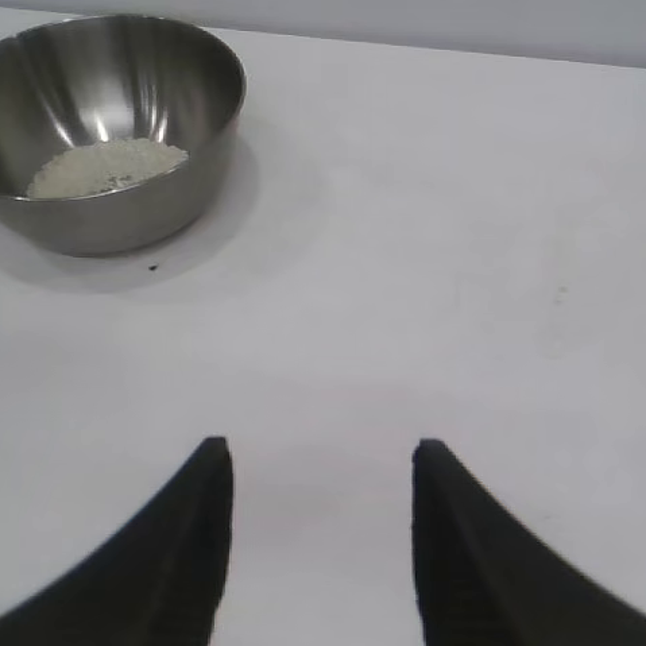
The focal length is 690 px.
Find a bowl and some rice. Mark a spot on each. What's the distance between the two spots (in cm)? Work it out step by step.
Bowl: at (58, 86), depth ≈ 50.6 cm
Rice: at (109, 166), depth ≈ 50.2 cm
Difference across the image ≈ 6.9 cm
Depth difference = 50.6 − 50.2 = 0.4 cm
Straight-line distance = √(difference across the image² + depth difference²) = √(6.9² + 0.4²) = 6.9 cm
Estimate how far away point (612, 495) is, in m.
0.337
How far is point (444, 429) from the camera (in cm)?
36.1
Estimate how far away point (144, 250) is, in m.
0.451
